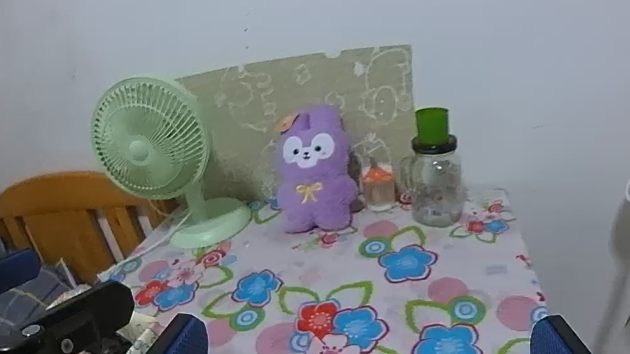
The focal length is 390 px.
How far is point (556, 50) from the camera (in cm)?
61.0
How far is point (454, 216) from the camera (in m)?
0.636
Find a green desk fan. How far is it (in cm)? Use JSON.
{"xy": [150, 137], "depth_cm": 52.8}
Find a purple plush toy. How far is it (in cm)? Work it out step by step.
Position in the image: (315, 186)
Opposite edges: (278, 169), (347, 166)
Span in pixels = √((347 - 278)² + (169 - 166)²) = 69 px
True span ≈ 12.3 cm
Distance = focal length · true span / span in pixels = 390 · 12.3 / 69 = 69.5 cm
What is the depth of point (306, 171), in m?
0.652
